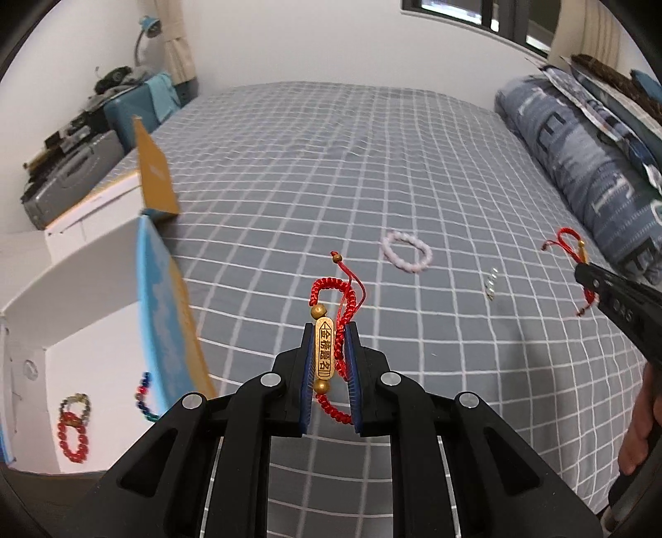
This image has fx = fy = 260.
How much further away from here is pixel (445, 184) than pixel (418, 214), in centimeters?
7.8 centimeters

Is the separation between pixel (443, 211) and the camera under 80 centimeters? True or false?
true

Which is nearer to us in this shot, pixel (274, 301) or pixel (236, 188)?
pixel (274, 301)

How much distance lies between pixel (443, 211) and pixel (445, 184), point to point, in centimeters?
11.1 centimeters

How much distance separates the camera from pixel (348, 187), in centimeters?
45.7 centimeters

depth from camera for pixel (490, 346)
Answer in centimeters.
24.7 centimeters

